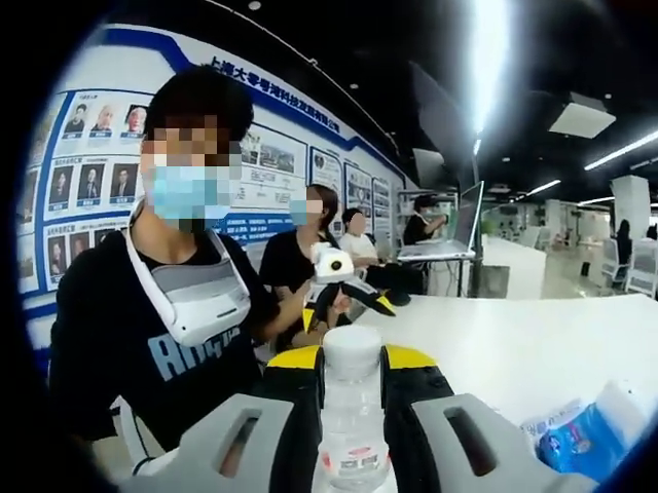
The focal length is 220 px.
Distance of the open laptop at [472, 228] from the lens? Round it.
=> 24 in, roughly.
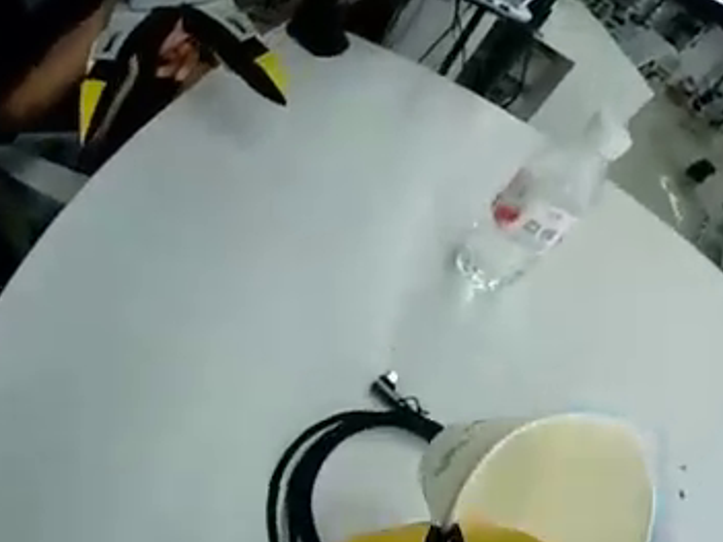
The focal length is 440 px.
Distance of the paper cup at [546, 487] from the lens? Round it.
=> 4 in, roughly.
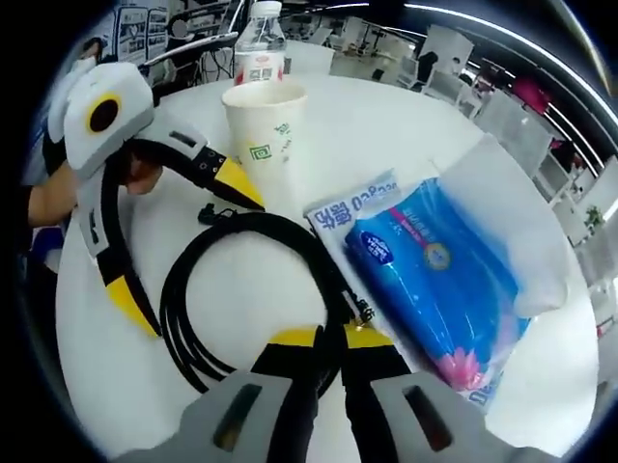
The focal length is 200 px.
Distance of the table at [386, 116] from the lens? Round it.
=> 14 in, roughly.
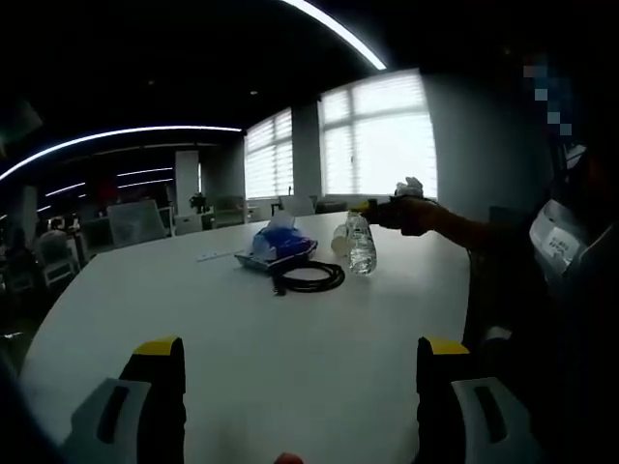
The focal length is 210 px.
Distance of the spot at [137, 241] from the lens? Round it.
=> 41 in, roughly.
